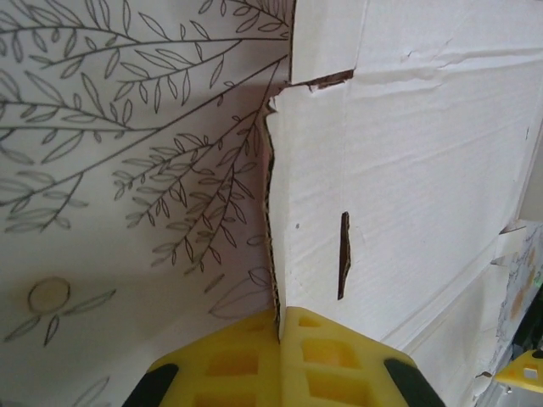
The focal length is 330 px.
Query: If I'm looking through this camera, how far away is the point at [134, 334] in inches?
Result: 3.5 in
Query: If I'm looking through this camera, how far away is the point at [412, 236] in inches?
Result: 7.0 in
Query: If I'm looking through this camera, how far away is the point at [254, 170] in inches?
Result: 4.0 in
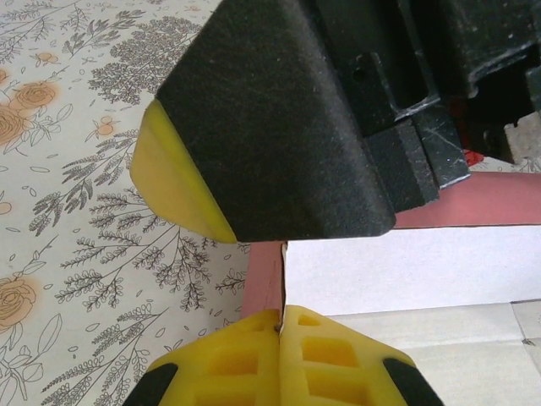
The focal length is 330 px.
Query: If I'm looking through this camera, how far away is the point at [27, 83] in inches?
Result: 10.7 in
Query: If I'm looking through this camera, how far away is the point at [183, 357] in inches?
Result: 2.6 in
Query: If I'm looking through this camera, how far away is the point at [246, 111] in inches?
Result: 2.5 in
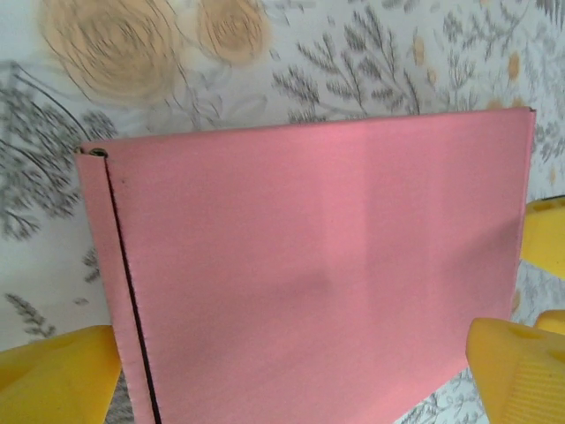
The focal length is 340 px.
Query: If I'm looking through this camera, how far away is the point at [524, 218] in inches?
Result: 7.1 in
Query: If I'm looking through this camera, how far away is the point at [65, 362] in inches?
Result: 2.9 in
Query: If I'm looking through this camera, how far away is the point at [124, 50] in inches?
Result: 4.2 in
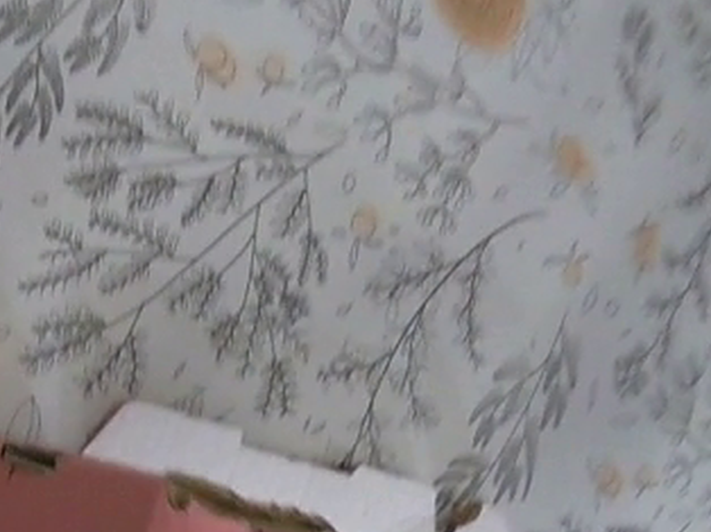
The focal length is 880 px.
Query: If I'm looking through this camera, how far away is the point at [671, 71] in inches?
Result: 14.7 in
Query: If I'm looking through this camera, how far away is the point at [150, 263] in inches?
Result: 9.6 in
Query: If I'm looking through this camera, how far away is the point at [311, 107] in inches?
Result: 11.1 in
